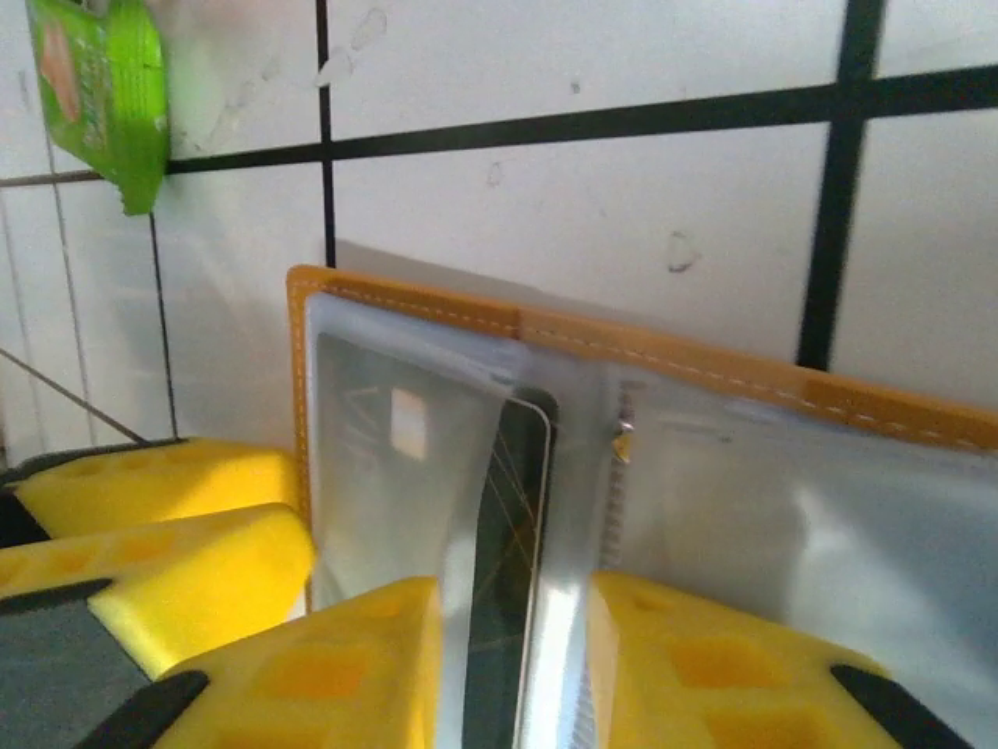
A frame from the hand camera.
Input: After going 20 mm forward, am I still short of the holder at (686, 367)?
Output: nope
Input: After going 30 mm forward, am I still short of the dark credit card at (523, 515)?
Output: nope
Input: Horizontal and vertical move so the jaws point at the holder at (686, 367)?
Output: 23 mm to the right / 37 mm up
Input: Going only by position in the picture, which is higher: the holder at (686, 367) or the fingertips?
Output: the holder at (686, 367)
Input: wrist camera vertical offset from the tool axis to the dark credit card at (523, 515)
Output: 7 mm up
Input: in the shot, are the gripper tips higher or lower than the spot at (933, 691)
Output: higher
